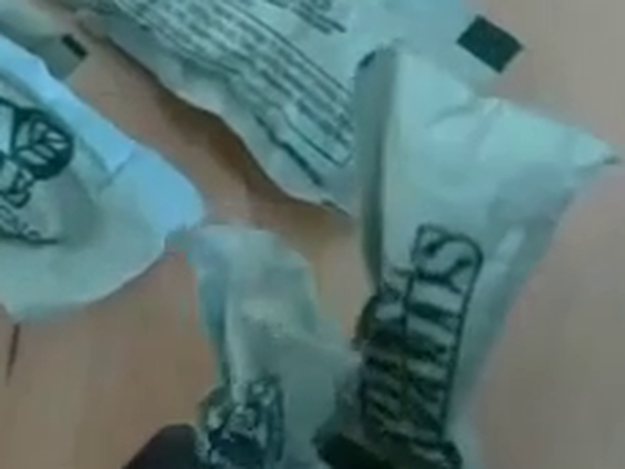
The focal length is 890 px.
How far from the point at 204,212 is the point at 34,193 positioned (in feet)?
0.08

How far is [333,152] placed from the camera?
0.11m

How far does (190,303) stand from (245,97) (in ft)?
0.09

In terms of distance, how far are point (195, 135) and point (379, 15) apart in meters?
0.03

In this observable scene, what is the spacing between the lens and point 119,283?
4.00 inches

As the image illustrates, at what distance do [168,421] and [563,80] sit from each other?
0.07 m

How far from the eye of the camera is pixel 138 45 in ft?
0.36

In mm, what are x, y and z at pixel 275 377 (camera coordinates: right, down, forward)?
(-4, 15, 92)

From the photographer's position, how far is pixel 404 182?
0.09m

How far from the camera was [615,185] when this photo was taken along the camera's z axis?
12.5cm

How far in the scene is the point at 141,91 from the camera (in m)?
0.11

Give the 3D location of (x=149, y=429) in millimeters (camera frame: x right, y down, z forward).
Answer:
(-20, 24, 106)

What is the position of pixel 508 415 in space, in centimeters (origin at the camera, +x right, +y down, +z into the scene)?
(2.4, 2.3, 11.7)

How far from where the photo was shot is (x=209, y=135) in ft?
0.37

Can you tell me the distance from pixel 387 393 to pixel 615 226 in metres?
0.05

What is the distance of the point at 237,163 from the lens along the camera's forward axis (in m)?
0.11

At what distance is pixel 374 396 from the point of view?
0.10 metres

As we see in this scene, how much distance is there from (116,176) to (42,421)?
31mm
